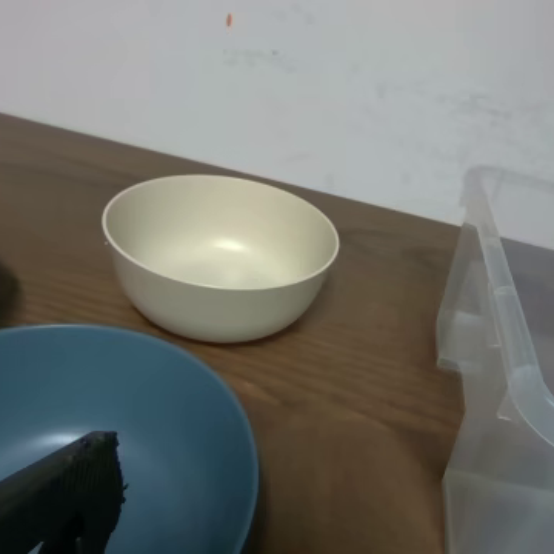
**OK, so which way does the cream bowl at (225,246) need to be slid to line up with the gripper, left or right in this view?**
right

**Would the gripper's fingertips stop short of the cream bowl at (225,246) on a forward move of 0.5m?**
no

